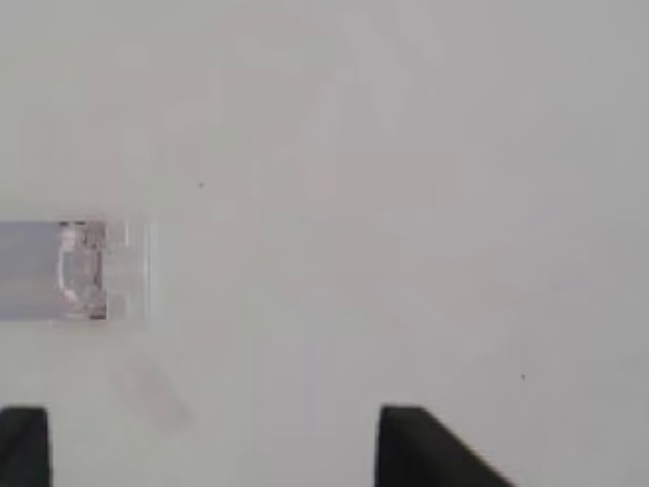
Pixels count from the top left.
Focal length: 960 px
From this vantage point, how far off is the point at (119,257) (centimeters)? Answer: 32.8
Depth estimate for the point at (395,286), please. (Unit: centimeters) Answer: 34.3
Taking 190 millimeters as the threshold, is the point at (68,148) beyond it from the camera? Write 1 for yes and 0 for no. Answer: 1
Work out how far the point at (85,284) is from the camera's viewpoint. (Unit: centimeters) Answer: 32.6
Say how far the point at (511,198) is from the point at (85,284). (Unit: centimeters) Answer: 15.2
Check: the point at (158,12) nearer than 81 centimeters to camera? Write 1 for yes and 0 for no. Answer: 1
